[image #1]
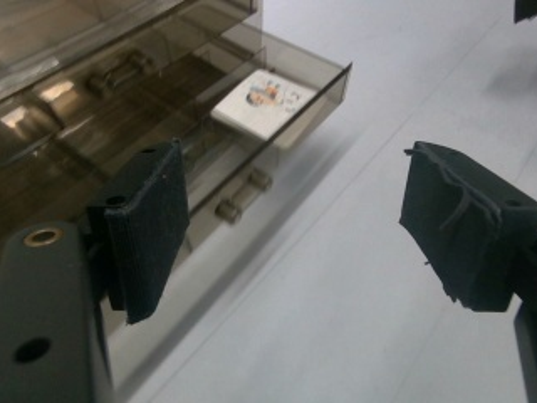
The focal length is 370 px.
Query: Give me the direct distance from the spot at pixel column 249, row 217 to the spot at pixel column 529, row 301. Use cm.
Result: My estimate is 18.2 cm.
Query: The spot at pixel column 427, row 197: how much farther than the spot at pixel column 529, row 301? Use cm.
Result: 2.7 cm farther.
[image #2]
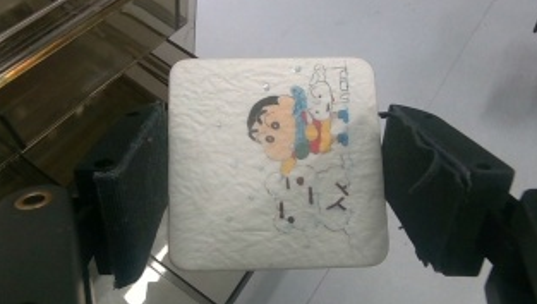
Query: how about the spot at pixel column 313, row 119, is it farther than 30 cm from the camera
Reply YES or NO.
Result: NO
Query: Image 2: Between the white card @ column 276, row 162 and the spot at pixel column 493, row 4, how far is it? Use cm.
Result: Around 33.2 cm.
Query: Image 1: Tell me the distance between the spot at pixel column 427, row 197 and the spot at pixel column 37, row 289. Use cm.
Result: approx 8.9 cm
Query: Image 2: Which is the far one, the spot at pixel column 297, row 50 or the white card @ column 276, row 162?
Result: That would be the spot at pixel column 297, row 50.
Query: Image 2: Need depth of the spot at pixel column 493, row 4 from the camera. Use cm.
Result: Maybe 34.2 cm.
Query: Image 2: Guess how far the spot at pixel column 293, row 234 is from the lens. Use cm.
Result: I'd estimate 10.4 cm.
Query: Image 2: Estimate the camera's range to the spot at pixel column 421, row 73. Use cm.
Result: Looks like 27.9 cm.
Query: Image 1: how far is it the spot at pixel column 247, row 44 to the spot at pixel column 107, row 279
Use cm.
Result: roughly 22.5 cm
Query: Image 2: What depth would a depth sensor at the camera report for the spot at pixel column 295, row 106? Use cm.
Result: 11.2 cm or so.
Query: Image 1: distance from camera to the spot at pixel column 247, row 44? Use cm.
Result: Close to 26.2 cm.
